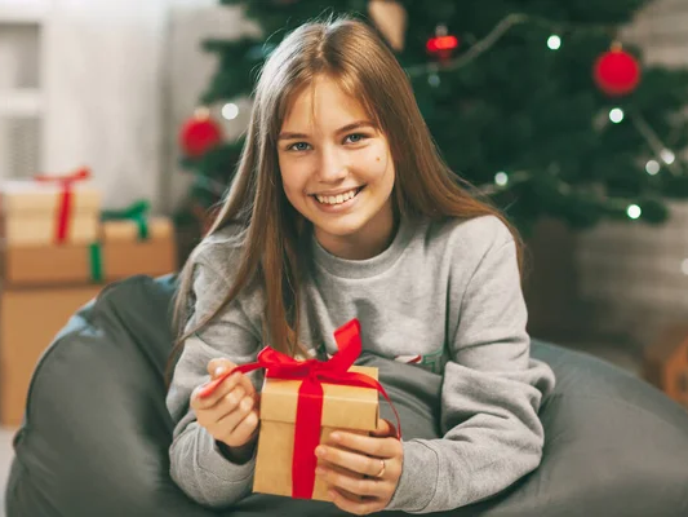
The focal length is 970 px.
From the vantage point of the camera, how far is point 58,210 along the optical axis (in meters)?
2.56

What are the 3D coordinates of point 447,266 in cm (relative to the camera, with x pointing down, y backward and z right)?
(1, -140, 15)

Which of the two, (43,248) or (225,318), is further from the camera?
(43,248)

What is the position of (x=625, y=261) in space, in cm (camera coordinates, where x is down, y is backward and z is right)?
(1, -336, 97)

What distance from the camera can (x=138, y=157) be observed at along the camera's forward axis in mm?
3148

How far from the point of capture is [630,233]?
333cm

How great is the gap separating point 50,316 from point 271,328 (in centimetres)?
135

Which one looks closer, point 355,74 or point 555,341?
point 355,74

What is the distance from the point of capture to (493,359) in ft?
4.39

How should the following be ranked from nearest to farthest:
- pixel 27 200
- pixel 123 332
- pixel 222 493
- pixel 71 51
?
pixel 222 493 < pixel 123 332 < pixel 27 200 < pixel 71 51

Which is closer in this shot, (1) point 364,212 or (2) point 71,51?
(1) point 364,212

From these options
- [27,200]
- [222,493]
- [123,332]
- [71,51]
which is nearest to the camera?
[222,493]

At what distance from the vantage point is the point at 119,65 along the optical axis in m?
3.08

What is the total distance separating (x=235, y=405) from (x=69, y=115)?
6.97ft

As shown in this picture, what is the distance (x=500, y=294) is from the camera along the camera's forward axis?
4.50 ft

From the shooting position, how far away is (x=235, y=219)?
1.47 m

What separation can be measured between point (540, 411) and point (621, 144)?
1446 millimetres

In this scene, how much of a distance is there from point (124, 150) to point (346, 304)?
1.89m

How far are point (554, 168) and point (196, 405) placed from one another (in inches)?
67.4

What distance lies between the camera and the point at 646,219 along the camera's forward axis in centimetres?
266

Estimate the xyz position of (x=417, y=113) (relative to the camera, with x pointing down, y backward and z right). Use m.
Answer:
(-0.21, -1.38, 0.10)

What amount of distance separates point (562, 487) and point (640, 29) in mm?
2328

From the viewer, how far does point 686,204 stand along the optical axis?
10.3 ft
